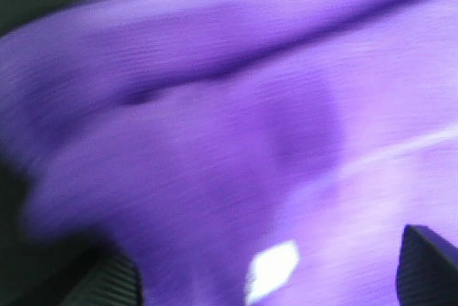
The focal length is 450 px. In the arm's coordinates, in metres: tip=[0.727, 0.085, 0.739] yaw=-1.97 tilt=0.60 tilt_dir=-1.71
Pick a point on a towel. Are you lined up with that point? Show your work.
Towel: at (344, 79)
Spot straight below the gripper: (246, 242)
Gap right in the image ~ 0.033 m
Gap up in the image ~ 0.047 m
Image right, in the arm's axes = (cos(yaw), sin(yaw)) = (cos(-1.97), sin(-1.97)) = (-0.389, -0.921)
Image up, in the arm's axes = (-sin(yaw), cos(yaw)) = (0.921, -0.389)
Move = gap right * image right + gap up * image up = 0.033 * (-0.389, -0.921) + 0.047 * (0.921, -0.389) = (0.030, -0.049) m
Goal = tip + move = (0.727, 0.085) + (0.030, -0.049) = (0.757, 0.036) m
Length of the move = sqrt(0.030**2 + (-0.049)**2) = 0.057 m
Lined up (within 0.02 m)? 0.057 >= 0.02, so no
